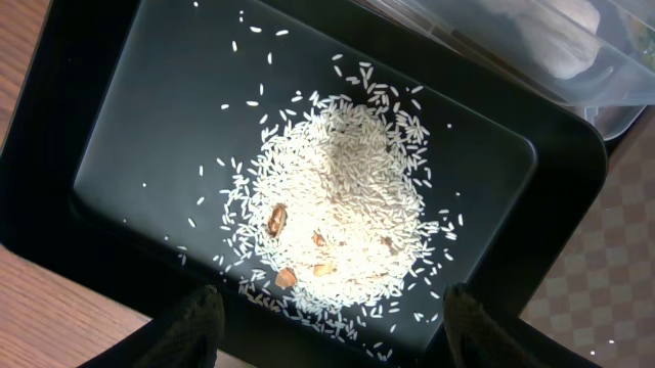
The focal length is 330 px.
Robot: what's my move to the black tray at (x=515, y=141) in my own frame, on all axes? A rough figure will do. That's 11 cm right, 1 cm up and 12 cm forward.
